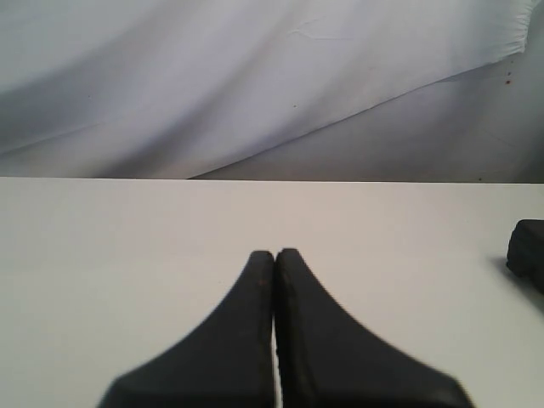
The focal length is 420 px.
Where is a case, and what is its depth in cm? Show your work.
Location: (529, 250)
Opposite edges: (524, 219), (524, 280)
Span in pixels = 280 − 219 = 61 px
Actual span ≈ 6.8 cm
Distance from the camera = focal length × actual span / span in pixels = 420 × 6.8 / 61 = 46.8 cm
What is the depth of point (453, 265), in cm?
50.3
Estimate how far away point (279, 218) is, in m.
0.583
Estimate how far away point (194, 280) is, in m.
0.452
